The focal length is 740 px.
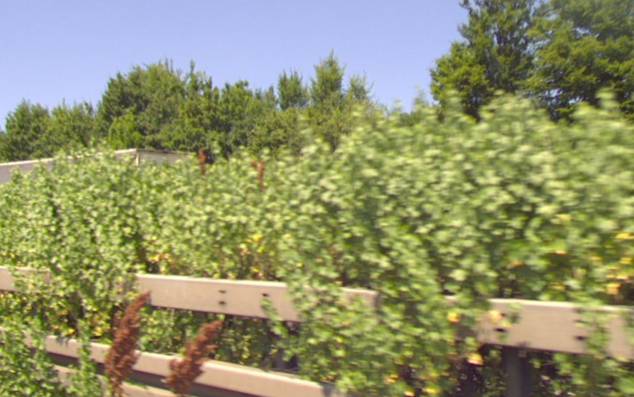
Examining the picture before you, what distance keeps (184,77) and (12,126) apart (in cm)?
1702

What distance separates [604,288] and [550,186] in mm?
435

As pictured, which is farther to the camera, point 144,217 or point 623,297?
point 144,217

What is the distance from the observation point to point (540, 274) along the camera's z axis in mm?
2962

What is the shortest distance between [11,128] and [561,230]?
57.3 metres

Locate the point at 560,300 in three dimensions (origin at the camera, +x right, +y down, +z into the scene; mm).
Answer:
(906, 370, 2756)

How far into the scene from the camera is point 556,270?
9.51ft

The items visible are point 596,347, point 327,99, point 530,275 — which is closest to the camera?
point 596,347

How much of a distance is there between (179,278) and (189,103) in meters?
42.9

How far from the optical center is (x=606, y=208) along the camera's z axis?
9.50 feet

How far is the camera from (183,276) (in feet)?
14.8

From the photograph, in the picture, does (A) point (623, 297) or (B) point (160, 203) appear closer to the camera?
(A) point (623, 297)

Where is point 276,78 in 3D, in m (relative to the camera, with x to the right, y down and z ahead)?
(-2.22, -6.32, 40.57)

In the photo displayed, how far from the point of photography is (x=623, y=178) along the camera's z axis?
2.74 metres

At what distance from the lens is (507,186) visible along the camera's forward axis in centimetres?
304

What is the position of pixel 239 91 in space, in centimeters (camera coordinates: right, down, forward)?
(-442, -594, 4271)

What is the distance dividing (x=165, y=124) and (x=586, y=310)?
43580 millimetres

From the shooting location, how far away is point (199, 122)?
1612 inches

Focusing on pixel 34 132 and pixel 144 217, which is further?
pixel 34 132

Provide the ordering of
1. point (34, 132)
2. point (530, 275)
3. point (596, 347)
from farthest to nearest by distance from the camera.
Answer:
point (34, 132)
point (530, 275)
point (596, 347)

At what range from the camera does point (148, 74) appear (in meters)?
51.2

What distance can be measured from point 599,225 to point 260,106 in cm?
3917

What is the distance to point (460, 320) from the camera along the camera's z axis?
279cm
